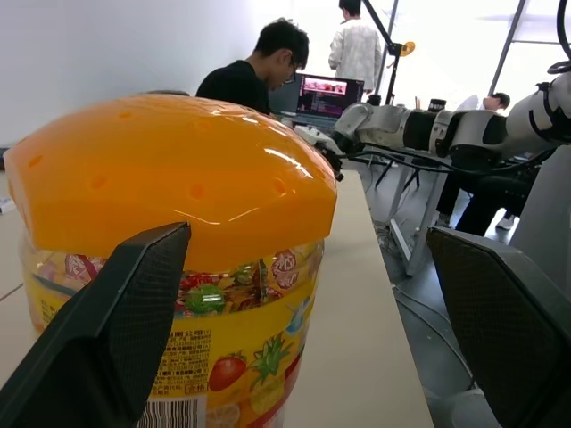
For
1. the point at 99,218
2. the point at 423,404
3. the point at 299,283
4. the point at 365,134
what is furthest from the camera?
the point at 365,134

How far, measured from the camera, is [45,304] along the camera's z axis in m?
0.118

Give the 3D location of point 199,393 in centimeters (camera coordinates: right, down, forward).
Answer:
(-3.1, 6.4, 12.6)

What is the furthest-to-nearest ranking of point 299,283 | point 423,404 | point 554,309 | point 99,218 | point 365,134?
point 365,134 → point 423,404 → point 299,283 → point 99,218 → point 554,309

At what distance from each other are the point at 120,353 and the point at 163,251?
2.5cm

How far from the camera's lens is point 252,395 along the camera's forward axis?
140 millimetres

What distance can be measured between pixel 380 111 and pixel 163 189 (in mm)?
448

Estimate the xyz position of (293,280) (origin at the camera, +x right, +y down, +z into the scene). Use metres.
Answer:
(0.003, 0.024, 0.134)

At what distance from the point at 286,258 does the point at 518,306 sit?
3.03 inches

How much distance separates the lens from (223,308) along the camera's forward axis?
11.8 cm

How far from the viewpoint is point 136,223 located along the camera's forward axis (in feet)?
0.330

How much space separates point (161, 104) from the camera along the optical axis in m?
0.144

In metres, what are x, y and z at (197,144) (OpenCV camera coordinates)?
(-0.030, -0.025, 0.123)

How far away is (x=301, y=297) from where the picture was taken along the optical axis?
143 millimetres

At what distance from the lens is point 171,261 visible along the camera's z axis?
85 mm

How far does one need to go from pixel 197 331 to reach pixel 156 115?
81mm

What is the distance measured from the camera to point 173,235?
8.6 centimetres

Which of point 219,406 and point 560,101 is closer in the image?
point 219,406

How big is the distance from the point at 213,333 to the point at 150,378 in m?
0.047

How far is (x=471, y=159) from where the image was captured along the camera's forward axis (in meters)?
0.424

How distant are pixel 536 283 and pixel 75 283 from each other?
0.404 feet

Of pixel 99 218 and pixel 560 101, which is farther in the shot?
pixel 560 101

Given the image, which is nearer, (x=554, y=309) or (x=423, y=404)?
(x=554, y=309)
